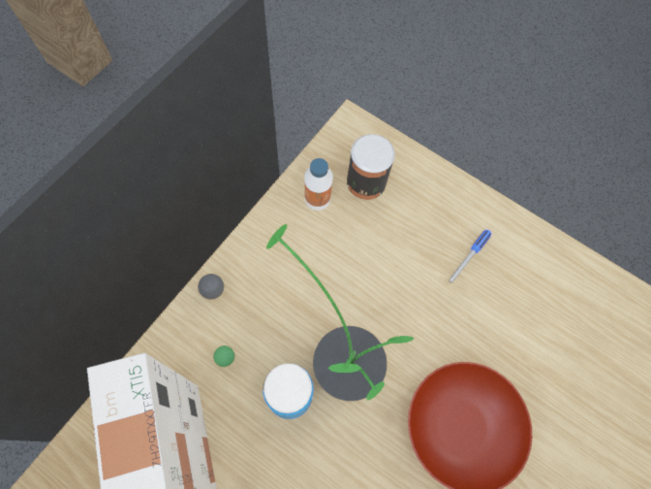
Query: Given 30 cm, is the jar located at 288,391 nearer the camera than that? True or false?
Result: false
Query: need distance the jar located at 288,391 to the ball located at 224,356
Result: 14.4 cm
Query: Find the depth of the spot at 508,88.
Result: 189.2 cm
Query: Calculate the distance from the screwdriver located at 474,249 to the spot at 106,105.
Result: 142.8 cm
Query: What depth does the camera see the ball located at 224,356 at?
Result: 81.5 cm
